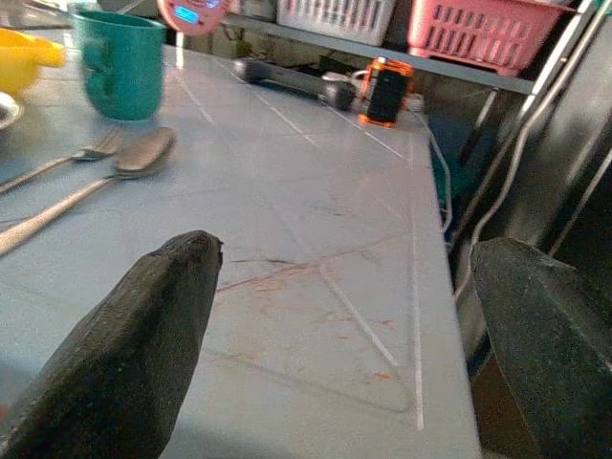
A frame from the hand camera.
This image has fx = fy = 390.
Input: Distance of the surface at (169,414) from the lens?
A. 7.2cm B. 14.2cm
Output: A
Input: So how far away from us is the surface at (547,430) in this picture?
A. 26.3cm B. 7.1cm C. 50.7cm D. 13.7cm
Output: B
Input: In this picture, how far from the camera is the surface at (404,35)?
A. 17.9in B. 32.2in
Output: B
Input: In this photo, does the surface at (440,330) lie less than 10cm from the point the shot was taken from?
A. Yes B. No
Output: B
